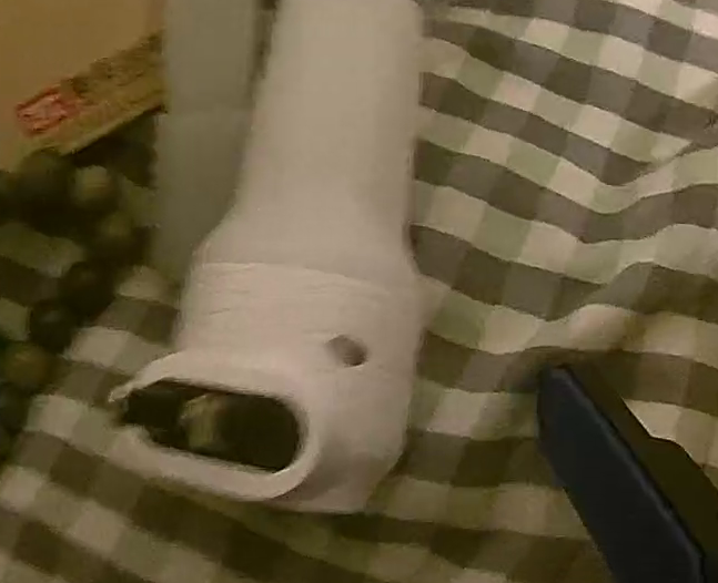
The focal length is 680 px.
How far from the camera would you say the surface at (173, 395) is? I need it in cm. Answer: 9.8 centimetres.
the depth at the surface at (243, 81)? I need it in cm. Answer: 12.6 centimetres.
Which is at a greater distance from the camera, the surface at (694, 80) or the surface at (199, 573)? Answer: The surface at (694, 80).
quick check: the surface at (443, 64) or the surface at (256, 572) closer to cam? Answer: The surface at (256, 572).
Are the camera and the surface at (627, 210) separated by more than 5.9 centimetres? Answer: Yes.
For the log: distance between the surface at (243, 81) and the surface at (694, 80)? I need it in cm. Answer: 10.2 centimetres.
